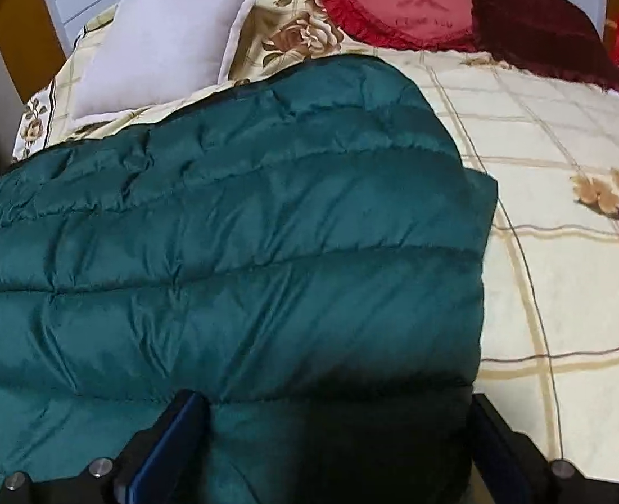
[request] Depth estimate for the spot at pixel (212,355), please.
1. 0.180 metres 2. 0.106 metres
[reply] 2
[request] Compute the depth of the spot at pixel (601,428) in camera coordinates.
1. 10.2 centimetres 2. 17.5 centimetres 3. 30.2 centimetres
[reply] 1
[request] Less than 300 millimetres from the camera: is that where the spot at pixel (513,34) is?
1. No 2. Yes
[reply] 1
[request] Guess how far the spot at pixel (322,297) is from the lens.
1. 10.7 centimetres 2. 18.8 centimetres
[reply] 1
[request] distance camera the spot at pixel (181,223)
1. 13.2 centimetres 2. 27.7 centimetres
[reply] 1
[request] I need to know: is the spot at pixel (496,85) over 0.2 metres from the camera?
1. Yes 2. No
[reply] 1
